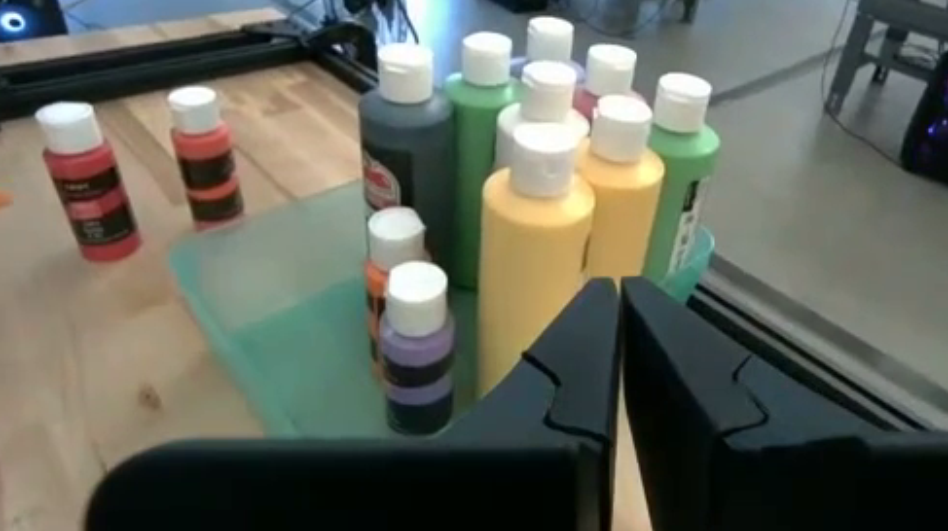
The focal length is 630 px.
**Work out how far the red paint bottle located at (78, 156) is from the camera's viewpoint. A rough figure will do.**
around 364 mm

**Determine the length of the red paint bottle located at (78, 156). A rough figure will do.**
around 103 mm

